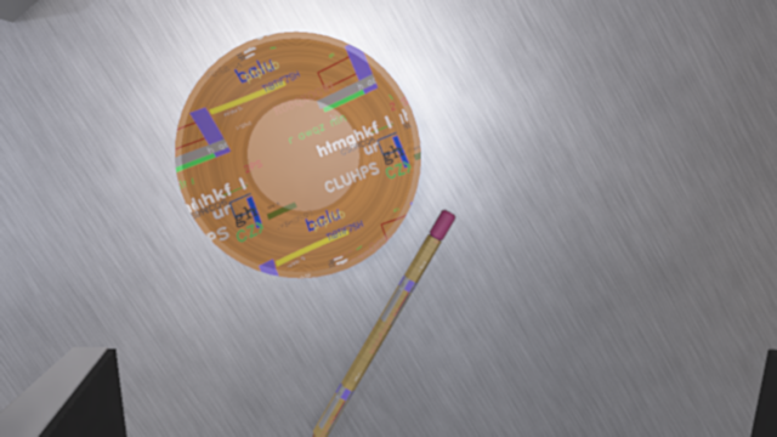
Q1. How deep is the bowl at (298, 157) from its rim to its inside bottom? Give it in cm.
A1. 1.9

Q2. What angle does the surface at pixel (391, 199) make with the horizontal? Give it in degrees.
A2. 41

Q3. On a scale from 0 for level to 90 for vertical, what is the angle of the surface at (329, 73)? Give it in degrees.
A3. 39

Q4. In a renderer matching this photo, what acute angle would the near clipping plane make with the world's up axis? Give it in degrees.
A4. 82

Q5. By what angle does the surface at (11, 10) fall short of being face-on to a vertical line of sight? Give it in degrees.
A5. 90

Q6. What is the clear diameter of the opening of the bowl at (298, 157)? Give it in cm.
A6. 9.2

